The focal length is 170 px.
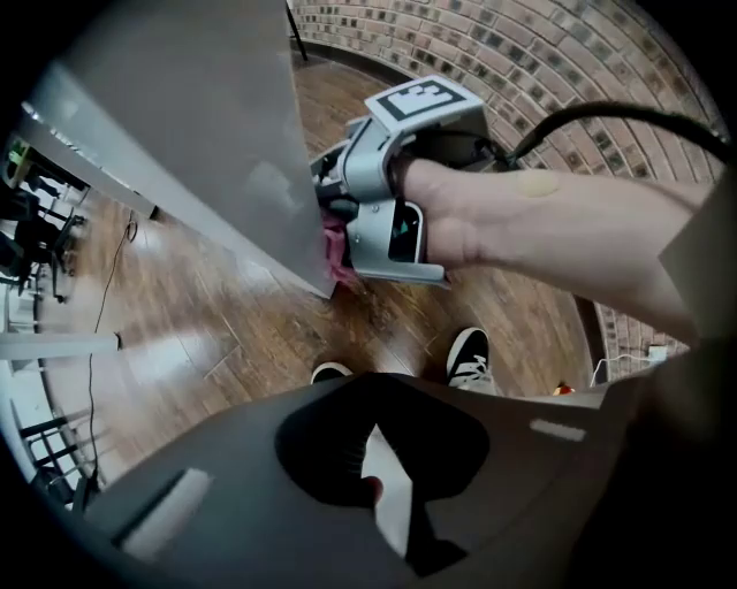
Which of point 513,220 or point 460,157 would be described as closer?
point 513,220

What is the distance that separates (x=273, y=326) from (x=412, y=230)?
0.374 m

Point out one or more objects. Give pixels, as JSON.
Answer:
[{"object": "leg", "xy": [69, 345]}, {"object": "cloth", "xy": [334, 247]}]

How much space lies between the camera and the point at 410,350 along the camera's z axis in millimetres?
395

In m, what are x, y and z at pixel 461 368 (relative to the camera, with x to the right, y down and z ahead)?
(0.209, 0.187, 0.357)

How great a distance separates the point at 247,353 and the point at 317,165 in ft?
1.378

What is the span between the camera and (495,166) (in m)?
0.490

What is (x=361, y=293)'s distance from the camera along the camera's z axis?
0.397 metres

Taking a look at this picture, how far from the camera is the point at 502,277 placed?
452 millimetres

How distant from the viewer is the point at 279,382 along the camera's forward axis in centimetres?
34.9

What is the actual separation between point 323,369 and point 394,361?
0.163 m

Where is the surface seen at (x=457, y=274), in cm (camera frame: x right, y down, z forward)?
(23.1, -3.7, 43.5)

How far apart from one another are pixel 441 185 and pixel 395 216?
0.041 m

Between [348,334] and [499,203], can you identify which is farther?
[348,334]

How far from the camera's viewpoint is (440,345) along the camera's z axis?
1.333ft

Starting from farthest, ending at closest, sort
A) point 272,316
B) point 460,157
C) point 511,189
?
point 272,316
point 460,157
point 511,189

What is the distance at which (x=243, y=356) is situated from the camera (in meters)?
0.345

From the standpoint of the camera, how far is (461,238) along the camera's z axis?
0.370ft
